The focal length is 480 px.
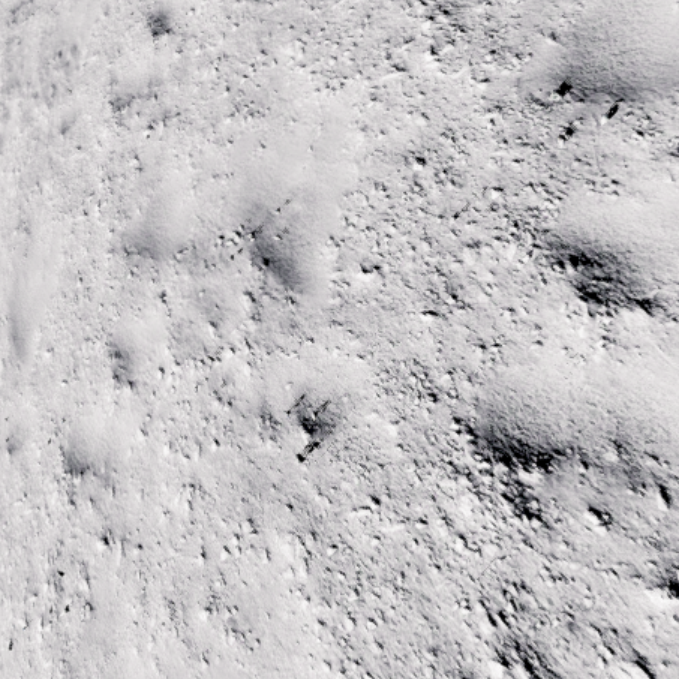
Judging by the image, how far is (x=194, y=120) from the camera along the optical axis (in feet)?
15.7

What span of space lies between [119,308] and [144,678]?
3.09 metres

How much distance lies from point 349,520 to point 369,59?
3484 millimetres

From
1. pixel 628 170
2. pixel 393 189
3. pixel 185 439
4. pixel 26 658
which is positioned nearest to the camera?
pixel 628 170

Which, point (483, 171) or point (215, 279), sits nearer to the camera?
point (483, 171)

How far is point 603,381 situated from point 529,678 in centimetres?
150

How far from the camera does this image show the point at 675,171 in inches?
97.8

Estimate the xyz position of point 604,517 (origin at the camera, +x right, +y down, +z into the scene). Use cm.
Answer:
(131, 86, 248)

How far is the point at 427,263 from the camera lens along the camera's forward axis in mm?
3168

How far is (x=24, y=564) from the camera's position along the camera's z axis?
5027mm

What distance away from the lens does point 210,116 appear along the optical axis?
466 centimetres

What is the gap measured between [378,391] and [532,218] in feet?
4.81

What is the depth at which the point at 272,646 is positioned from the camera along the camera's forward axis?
3.36 metres

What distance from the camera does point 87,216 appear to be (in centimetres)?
558

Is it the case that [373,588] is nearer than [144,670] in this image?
Yes

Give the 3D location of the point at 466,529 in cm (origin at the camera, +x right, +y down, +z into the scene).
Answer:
(71, 104, 281)

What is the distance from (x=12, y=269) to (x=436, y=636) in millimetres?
6716

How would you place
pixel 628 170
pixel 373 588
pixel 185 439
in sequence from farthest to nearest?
pixel 185 439 → pixel 373 588 → pixel 628 170

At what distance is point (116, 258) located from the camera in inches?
200

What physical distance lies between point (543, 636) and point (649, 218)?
87.3 inches

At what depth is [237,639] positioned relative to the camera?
3.51 meters

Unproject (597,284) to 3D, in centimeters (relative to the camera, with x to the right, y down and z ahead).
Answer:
(143, -32, 262)
